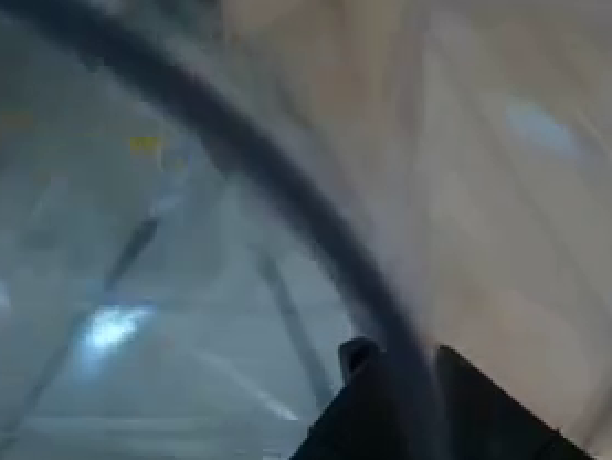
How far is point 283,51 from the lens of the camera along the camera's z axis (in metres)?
0.415

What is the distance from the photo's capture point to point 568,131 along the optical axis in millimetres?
349

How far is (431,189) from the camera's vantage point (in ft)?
1.341

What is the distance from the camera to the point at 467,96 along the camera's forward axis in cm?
39.1

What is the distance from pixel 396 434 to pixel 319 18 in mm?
370

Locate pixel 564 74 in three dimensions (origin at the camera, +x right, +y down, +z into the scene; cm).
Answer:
(12.9, -7.7, 35.0)

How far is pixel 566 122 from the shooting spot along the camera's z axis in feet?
1.146

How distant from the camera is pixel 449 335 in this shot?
0.405 m

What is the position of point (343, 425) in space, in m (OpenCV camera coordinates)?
(0.004, 0.021, 0.075)

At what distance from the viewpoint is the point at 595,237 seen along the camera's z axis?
33.9 cm

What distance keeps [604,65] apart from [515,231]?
0.305 ft

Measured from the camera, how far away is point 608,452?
0.336 metres

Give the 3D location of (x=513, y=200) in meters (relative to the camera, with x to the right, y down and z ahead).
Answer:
(0.110, -0.016, 0.373)

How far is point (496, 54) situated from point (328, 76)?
0.095 meters

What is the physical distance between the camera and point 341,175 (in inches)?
16.12
